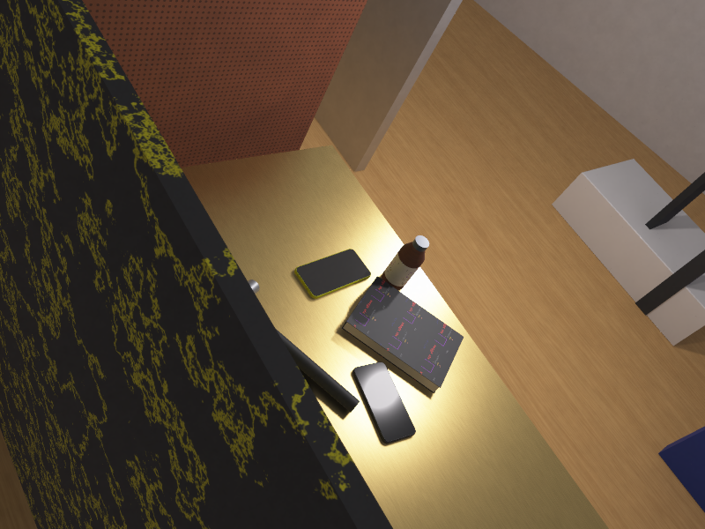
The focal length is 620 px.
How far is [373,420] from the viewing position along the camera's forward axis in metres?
1.067

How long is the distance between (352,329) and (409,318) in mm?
125

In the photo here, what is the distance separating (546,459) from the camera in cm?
116.8

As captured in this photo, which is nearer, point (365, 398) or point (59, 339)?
point (59, 339)

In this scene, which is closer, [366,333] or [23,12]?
[23,12]

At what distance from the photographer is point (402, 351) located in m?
1.154

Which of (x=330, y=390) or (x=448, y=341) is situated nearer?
(x=330, y=390)

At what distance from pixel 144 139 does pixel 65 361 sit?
0.466 metres

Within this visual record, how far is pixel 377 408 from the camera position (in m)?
1.077

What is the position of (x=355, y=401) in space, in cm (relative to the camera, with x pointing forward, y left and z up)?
(104.7, -0.5, -23.0)

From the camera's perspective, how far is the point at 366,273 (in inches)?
49.56

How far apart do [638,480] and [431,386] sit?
152.5 centimetres

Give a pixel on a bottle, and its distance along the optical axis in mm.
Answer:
(405, 263), 1213 mm

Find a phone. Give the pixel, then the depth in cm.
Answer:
(383,402), 109.0 cm

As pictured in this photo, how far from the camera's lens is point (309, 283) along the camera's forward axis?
1185 mm

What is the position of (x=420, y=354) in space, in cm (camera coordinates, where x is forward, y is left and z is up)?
(116.6, -12.8, -16.9)

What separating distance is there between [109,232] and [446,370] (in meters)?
0.762

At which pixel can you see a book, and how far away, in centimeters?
(404,334), 118.1 centimeters

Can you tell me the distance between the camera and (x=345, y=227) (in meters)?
1.328

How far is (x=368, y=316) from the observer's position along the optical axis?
3.843 feet
